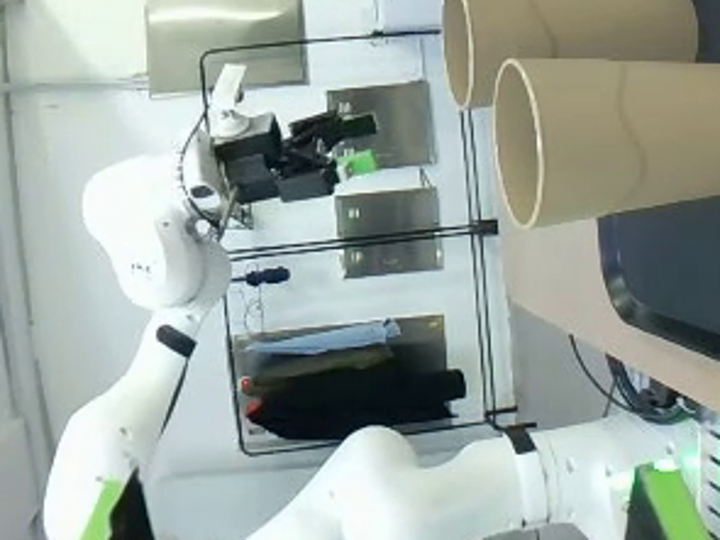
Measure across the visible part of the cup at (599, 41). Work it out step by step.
Actual size ≈ 16.9 cm
Edges: (445, 41), (696, 41)
Size in pixels = 696 - 445 = 251 px
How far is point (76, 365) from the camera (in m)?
4.56
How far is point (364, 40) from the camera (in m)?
4.56
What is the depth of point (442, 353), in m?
4.37
